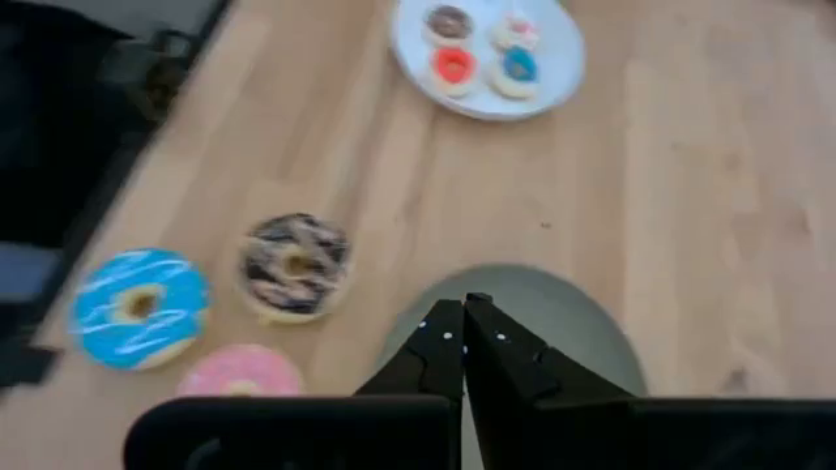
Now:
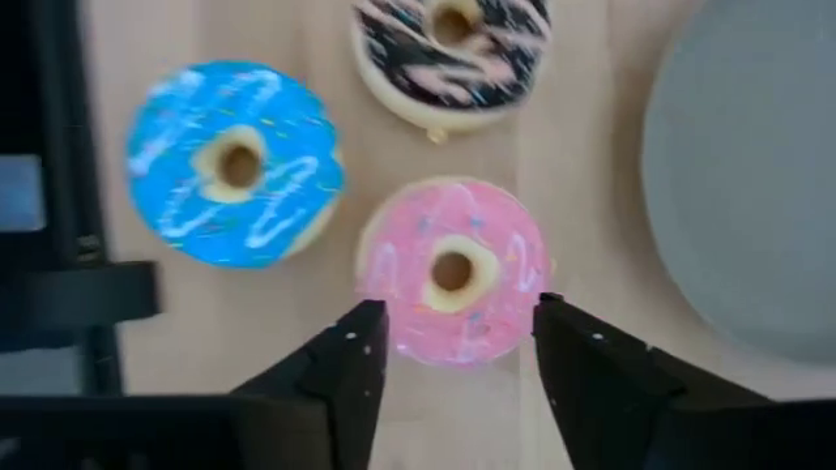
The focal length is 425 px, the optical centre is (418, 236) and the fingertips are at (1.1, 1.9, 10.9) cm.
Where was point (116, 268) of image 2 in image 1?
[34, 347]
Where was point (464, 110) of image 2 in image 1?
[281, 309]
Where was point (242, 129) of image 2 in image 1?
[153, 286]
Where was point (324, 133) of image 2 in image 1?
[199, 300]
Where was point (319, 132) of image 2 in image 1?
[196, 299]
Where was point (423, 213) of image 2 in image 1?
[228, 361]
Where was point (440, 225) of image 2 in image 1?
[237, 371]
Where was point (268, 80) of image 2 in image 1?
[181, 265]
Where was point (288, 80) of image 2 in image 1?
[193, 268]
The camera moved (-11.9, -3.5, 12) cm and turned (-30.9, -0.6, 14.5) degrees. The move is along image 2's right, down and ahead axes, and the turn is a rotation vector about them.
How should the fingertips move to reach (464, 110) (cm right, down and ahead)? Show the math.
Match in image 1: (281, 309)
Lens distortion: small
With the camera's turn undone = (281, 309) rotated by (30.9, 0.6, -14.5) degrees = (275, 108)
Shift in x = 275 - 464 = -189 px
Pixels from centre = 275 - 418 = -143 px
Depth = (focal length * move right - pixels from centre * move ahead) / shift = (425 * (-11.9) - (-143) * 12) / (-189) = (-5057.5 - (-1716)) / (-189) = -3341.5 / (-189) = 17.7 cm
Right of the camera = (x - centre x) * depth / focal length = (464 - 418) * 17.7 / 425 = 1.9 cm
Down from the camera = (y - centre y) * depth / focal length = (110 - 236) * 17.7 / 425 = -5.2 cm
Offset = (right, down, depth) - fingertips = (1.9, -5.2, 17.7) - (1.1, 1.9, 10.9) = (0.8, -7.1, 6.8) cm
If I closed now, would that point be between the fingertips? no
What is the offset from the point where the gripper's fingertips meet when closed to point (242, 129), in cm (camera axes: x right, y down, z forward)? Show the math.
Match in image 1: (153, 286)
Lens distortion: small
With the camera's turn undone = (153, 286) rotated by (30.9, 0.6, -14.5) degrees = (140, 119)
Shift in x = 140 - 242 = -102 px
Pixels from centre = 140 - 418 = -278 px
Depth = (focal length * move right - pixels from centre * move ahead) / shift = (425 * (-11.9) - (-278) * 12) / (-102) = (-5057.5 - (-3336)) / (-102) = -1721.5 / (-102) = 16.9 cm
Right of the camera = (x - centre x) * depth / focal length = (242 - 418) * 16.9 / 425 = -7.0 cm
Down from the camera = (y - centre y) * depth / focal length = (129 - 236) * 16.9 / 425 = -4.3 cm
Offset = (right, down, depth) - fingertips = (-7.0, -4.3, 16.9) - (1.1, 1.9, 10.9) = (-8.1, -6.2, 6.0) cm
If I closed now, would that point be between the fingertips? no
